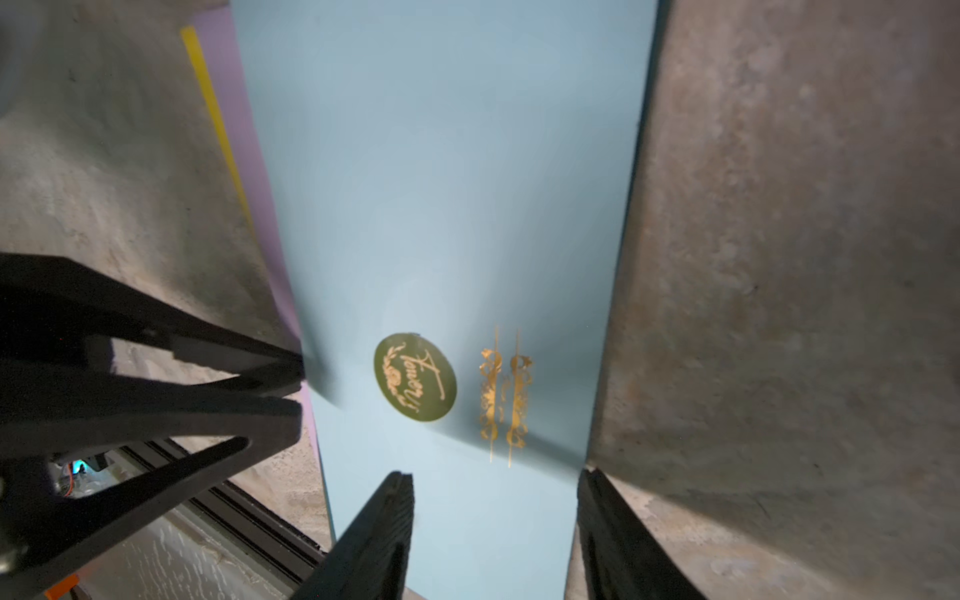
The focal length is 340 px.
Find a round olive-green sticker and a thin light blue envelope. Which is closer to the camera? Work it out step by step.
Round olive-green sticker: pixel (411, 367), depth: about 11.6 cm
Thin light blue envelope: pixel (448, 121), depth: about 8.4 cm
Comparison: 8.4 < 11.6
Closer to the camera: thin light blue envelope
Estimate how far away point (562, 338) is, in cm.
9.4
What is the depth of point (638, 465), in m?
0.099
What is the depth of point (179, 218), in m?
0.133
